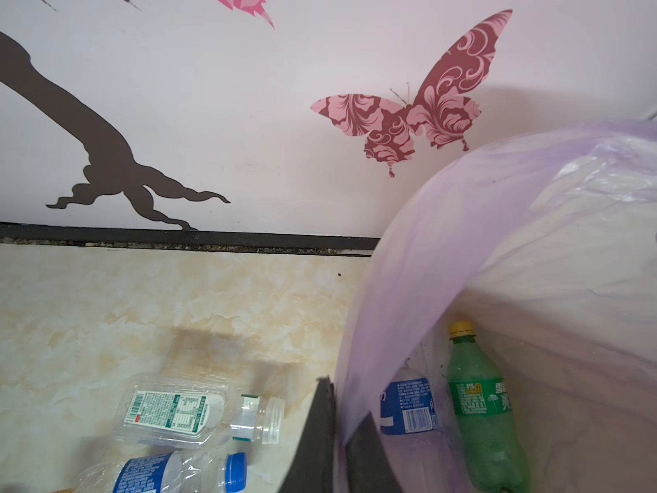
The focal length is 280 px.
Operator: Assess if the surface at [508, 393] is at a larger distance from the camera than the surface at [501, 100]. (Y/N)
Robot: Y
Operator: Which sits further from the lens, the surface at [11, 279] or the surface at [514, 341]?
Robot: surface at [11, 279]
Operator: Can you tell if the surface at [591, 30] is more than 9.4 centimeters away from the camera? (Y/N)
Robot: Y
Operator: Distance from camera to the surface at [297, 165]: does it exceed 17 centimeters? (Y/N)
Robot: Y
Operator: How far does the camera sit from the surface at [623, 350], in cm? No need to be exact. Leave out the unit.
Robot: 21
Operator: Tell me how far it is between the surface at [623, 350] and the surface at [591, 30]. I need it in cm. No need to be exact. Leave out the unit.
Robot: 24
